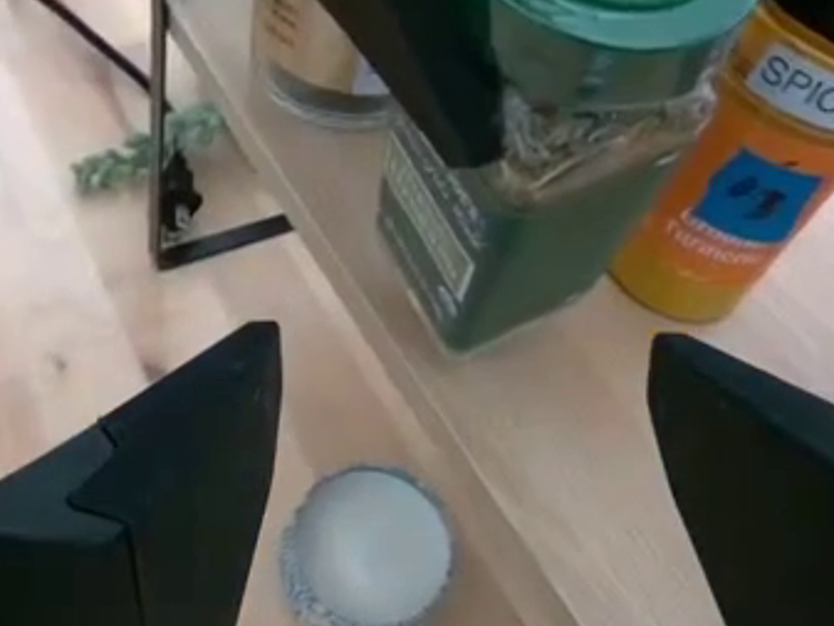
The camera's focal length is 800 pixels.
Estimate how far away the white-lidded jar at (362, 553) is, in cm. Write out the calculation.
Actual size ~ 5.6 cm
Endpoints: (300, 507), (434, 605)
Size in pixels = sqrt((434 - 300)**2 + (605 - 507)**2) = 166 px
Distance from the camera = focal length * actual size / size in pixels = 800 * 5.6 / 166 = 27.0 cm
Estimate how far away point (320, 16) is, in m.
0.216
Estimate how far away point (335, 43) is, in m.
0.220
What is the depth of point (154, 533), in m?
0.063
